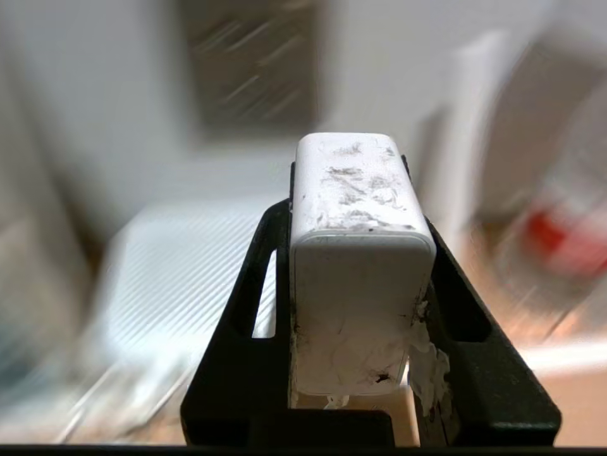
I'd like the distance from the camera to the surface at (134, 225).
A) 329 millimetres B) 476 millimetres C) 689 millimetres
A
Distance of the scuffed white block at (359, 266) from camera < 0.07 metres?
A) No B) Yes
A
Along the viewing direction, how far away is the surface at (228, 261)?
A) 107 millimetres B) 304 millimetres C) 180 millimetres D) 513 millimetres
B
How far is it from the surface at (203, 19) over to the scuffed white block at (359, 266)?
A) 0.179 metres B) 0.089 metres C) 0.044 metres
A
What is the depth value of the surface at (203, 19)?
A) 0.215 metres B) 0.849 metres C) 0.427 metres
A
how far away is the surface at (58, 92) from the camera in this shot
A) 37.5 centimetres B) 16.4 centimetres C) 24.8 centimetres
C
